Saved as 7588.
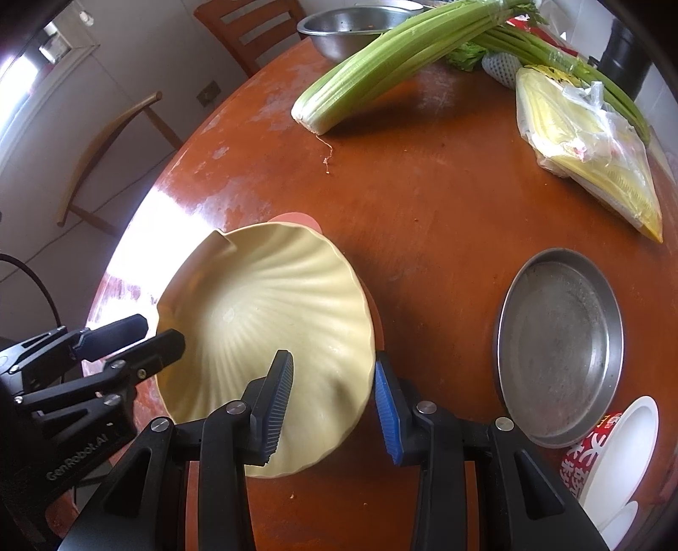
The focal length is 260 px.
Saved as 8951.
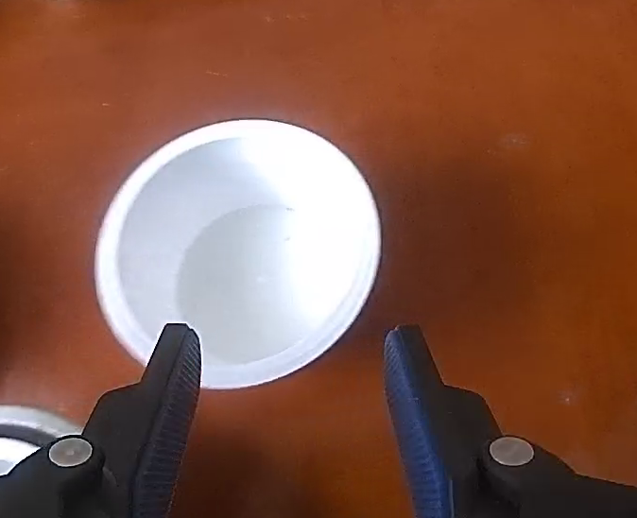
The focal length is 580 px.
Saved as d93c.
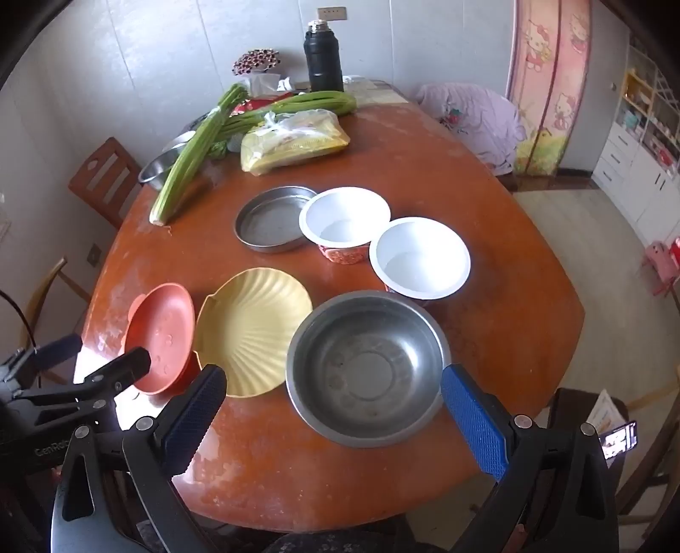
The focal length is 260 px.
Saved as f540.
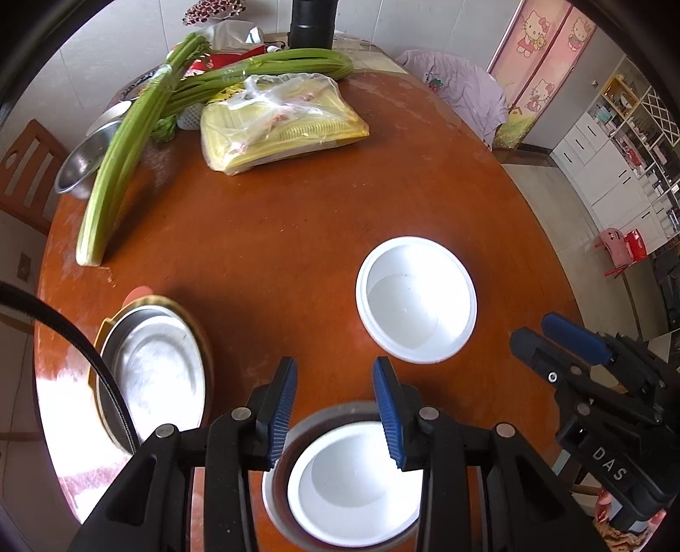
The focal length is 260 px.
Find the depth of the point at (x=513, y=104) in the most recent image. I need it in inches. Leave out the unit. 44.5
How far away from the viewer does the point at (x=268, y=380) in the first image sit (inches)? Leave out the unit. 3.7
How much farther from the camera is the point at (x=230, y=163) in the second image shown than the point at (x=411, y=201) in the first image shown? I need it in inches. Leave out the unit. 2.4
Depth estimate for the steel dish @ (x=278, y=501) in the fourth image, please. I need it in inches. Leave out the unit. 5.9
